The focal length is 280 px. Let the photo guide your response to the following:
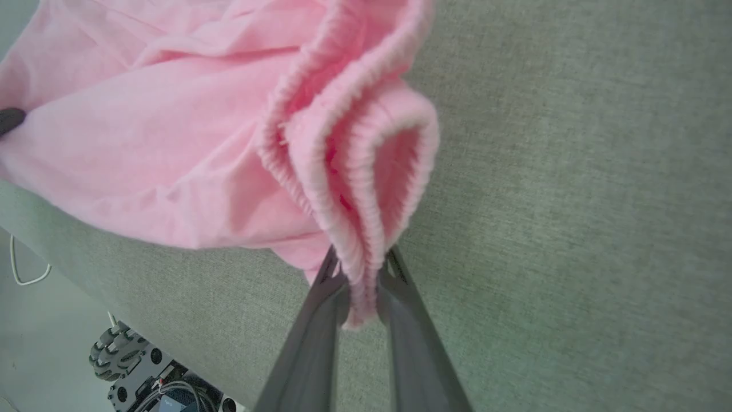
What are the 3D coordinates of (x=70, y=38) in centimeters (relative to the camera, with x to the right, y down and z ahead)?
(-20.6, -11.9, 18.3)

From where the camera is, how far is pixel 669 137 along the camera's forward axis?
0.315 ft

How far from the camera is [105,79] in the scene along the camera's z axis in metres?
0.182

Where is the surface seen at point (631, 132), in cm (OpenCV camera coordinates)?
(9.9, -2.8, 10.0)

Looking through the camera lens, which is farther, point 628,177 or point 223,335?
point 223,335

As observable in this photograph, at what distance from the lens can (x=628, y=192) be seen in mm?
99

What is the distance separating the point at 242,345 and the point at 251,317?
0.063 feet

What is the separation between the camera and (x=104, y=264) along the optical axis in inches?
7.77

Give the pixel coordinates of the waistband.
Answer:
(369, 224)

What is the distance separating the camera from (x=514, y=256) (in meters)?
0.110

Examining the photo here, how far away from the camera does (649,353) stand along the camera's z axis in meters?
0.095

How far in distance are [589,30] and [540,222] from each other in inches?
3.14

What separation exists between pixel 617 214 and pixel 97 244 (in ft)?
0.996

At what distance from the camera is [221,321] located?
0.527ft

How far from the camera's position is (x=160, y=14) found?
0.156 meters

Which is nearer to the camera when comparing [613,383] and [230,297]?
[613,383]
